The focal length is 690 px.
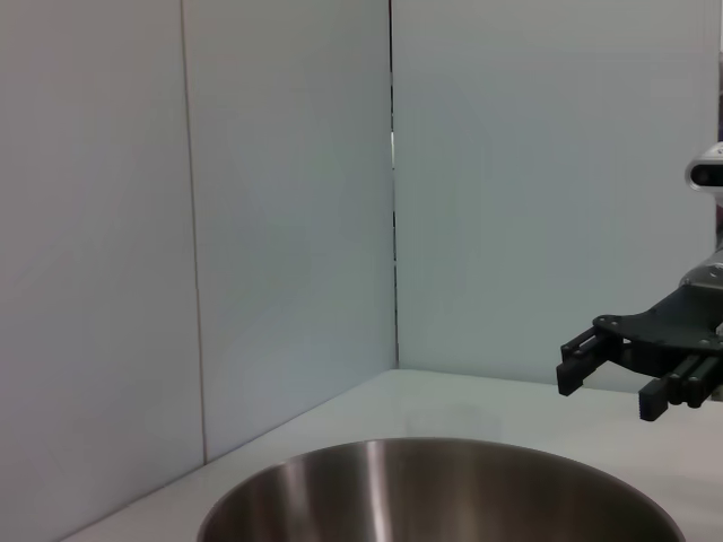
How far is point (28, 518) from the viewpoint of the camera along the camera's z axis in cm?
48.1

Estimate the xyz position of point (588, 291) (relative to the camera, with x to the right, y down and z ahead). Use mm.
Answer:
(284, 22, 840)

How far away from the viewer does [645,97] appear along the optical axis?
2.568 feet

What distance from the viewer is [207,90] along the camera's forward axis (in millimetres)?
624

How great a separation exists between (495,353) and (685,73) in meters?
0.40

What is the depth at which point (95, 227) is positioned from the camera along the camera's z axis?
1.709ft

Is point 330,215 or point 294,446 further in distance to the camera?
point 330,215

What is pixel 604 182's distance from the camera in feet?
2.67

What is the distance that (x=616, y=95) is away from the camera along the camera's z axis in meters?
0.80

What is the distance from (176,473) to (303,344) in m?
0.21

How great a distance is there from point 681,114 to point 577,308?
0.25 m

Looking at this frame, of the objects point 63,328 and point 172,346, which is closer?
point 63,328

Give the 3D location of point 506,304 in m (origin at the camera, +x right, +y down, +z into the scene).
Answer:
(0.198, 0.039, 0.892)

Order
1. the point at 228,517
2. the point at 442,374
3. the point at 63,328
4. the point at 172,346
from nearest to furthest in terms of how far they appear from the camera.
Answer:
the point at 228,517 < the point at 63,328 < the point at 172,346 < the point at 442,374

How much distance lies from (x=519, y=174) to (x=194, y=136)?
1.410 ft

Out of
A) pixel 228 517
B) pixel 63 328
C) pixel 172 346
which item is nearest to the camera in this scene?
pixel 228 517

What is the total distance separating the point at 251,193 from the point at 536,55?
1.318ft

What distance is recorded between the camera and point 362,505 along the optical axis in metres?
0.40

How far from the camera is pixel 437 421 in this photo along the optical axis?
2.419ft

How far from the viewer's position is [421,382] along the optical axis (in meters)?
0.90

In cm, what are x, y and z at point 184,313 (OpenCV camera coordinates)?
(-14.9, 3.5, 60.7)

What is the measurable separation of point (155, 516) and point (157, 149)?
0.29 meters

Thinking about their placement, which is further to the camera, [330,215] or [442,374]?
[442,374]
